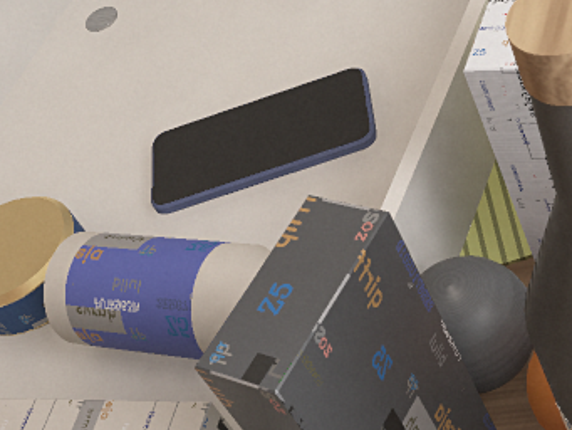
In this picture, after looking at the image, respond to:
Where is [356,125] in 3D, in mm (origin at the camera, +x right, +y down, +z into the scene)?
(42, -54, 743)

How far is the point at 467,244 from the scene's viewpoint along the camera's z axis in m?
0.663

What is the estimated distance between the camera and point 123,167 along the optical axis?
0.815 meters

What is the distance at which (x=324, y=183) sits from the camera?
0.733 metres

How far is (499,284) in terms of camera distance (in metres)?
0.565

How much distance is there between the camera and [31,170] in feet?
2.790

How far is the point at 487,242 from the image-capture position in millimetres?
659

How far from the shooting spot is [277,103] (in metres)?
0.785

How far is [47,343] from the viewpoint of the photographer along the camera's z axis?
73.4cm

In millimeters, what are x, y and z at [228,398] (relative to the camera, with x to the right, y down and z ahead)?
(-21, 68, 460)

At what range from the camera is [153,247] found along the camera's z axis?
0.659 meters
